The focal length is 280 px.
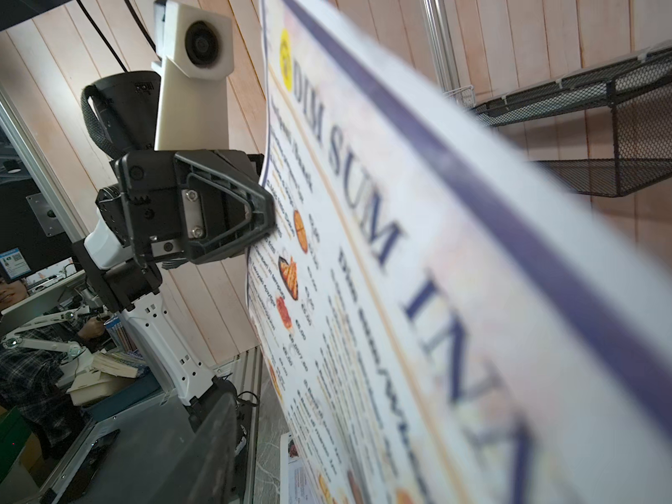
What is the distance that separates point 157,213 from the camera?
0.515 ft

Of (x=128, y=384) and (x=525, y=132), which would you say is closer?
(x=525, y=132)

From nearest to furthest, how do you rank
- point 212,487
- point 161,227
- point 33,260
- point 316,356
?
point 212,487, point 316,356, point 161,227, point 33,260

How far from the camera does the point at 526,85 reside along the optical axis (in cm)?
60.2

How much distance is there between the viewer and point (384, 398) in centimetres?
8.7

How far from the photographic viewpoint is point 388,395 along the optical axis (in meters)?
0.085

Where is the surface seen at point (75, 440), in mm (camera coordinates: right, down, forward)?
(-761, 516, 746)

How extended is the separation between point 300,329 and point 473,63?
2.607 ft

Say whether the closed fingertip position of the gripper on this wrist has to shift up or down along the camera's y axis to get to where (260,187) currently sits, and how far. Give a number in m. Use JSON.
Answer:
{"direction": "up", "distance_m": 0.079}

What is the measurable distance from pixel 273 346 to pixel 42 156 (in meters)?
0.939

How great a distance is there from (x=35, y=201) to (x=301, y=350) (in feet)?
3.436

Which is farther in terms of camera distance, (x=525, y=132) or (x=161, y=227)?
(x=525, y=132)

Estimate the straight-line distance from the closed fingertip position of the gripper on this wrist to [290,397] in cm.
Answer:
7.9

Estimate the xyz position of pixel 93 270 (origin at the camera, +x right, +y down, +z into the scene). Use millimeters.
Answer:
(-394, 29, 415)

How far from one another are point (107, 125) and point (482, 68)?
0.762 meters

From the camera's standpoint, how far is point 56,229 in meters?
0.755

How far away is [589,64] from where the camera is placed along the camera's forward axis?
1.637 ft

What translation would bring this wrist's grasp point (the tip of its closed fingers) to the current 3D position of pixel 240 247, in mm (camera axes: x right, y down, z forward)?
(-44, -52, 58)

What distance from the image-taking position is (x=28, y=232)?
2.318ft

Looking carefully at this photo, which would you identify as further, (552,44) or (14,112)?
(14,112)

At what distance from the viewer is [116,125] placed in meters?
0.191

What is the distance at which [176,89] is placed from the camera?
161 millimetres

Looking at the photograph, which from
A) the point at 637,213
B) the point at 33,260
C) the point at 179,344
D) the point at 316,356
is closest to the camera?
the point at 316,356

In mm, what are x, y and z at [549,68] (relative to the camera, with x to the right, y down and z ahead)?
(383, -311, 553)

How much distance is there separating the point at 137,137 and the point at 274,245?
0.505 feet

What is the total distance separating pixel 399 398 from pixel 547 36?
0.699 m

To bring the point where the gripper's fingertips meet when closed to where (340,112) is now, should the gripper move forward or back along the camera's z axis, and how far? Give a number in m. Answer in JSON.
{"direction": "back", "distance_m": 0.038}
